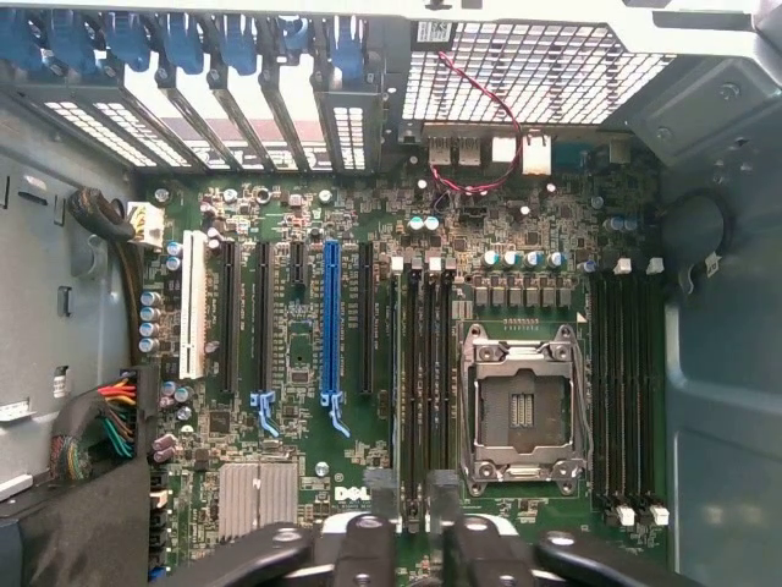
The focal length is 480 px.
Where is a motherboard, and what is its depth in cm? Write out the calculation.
Position in the image: (392, 329)
Edges: (162, 375), (661, 358)
Apparent size = √((661 − 162)² + (375 − 358)²) = 499 px
True size ≈ 31.0 cm
Depth = focal length × true size / apparent size = 480 × 31.0 / 499 = 29.8 cm
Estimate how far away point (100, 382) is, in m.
0.262
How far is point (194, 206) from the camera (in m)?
0.298
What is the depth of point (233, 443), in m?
0.291
